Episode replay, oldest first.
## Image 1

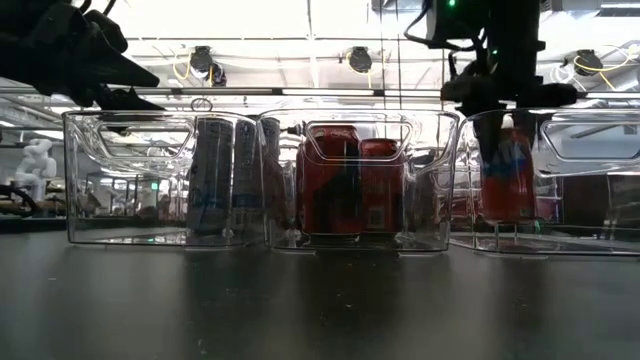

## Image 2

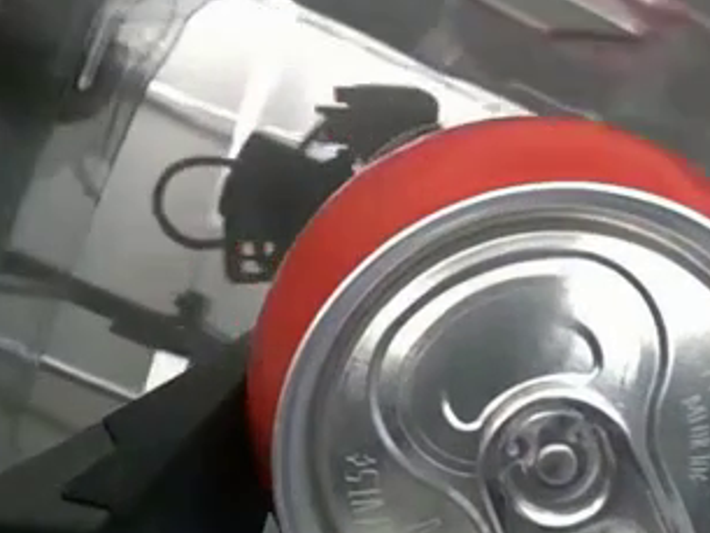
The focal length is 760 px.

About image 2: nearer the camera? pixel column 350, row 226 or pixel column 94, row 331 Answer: Pixel column 350, row 226.
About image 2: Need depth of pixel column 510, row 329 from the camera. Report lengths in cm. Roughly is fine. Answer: 8 cm.
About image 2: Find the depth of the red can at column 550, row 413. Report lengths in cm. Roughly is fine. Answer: 8 cm.
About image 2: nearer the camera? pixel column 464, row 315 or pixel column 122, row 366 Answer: Pixel column 464, row 315.
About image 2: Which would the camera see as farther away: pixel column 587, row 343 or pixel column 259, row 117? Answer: Pixel column 259, row 117.
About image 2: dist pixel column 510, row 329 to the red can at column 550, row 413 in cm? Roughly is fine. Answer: 1 cm.
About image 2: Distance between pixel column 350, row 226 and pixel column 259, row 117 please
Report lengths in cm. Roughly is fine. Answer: 13 cm.
